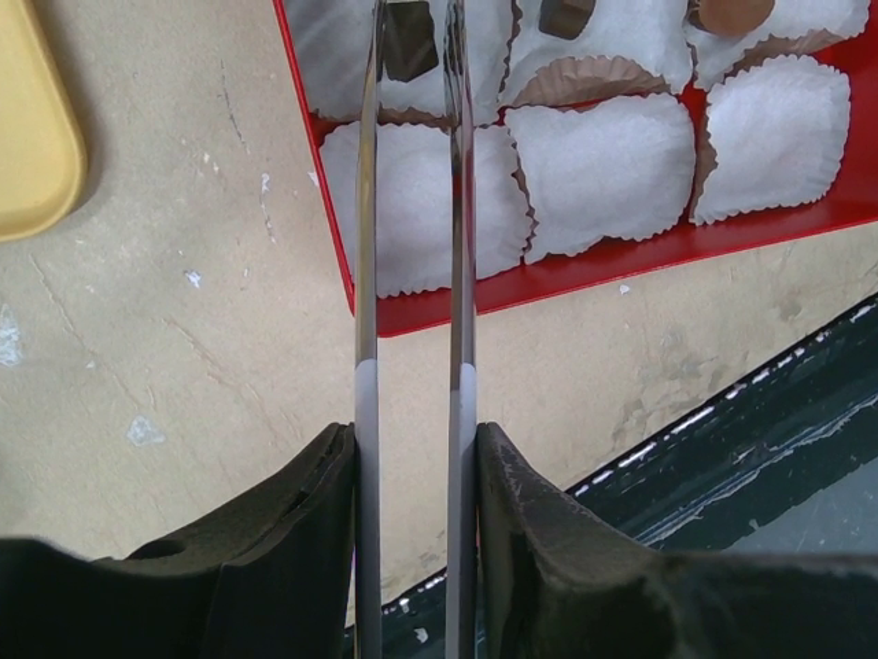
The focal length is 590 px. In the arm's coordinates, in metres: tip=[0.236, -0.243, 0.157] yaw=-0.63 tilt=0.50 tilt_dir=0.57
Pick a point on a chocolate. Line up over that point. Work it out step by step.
Chocolate: pixel (410, 43)
Spot straight below the gripper: (376, 287)
Offset right in the picture ≈ 0.016 m
Offset up in the picture ≈ 0.100 m
Picture right, in the arm's axes = (cos(yaw), sin(yaw)) = (cos(-0.63), sin(-0.63)) = (0.808, -0.589)
Picture up, in the arm's axes = (-sin(yaw), cos(yaw)) = (0.589, 0.808)
Move = offset right · picture right + offset up · picture up = 0.016 · (0.808, -0.589) + 0.100 · (0.589, 0.808) = (0.072, 0.071) m
Target = tip + move = (0.236, -0.243) + (0.072, 0.071) = (0.308, -0.172) m
Distance to move = √(0.072² + 0.071²) = 0.101 m
Lined up before the move (within 0.02 m)? 0.101 ≥ 0.02, so no
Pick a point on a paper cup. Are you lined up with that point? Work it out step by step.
Paper cup: pixel (332, 55)
Spot straight below the gripper: (376, 287)
Offset right in the picture ≈ -0.014 m
Offset up in the picture ≈ 0.095 m
Picture right, in the arm's axes = (cos(yaw), sin(yaw)) = (cos(-0.63), sin(-0.63)) = (0.808, -0.589)
Picture up, in the arm's axes = (-sin(yaw), cos(yaw)) = (0.589, 0.808)
Move = offset right · picture right + offset up · picture up = -0.014 · (0.808, -0.589) + 0.095 · (0.589, 0.808) = (0.045, 0.085) m
Target = tip + move = (0.236, -0.243) + (0.045, 0.085) = (0.281, -0.158) m
Distance to move = √(0.045² + 0.085²) = 0.096 m
Lined up (within 0.02 m)? 0.096 ≥ 0.02, so no
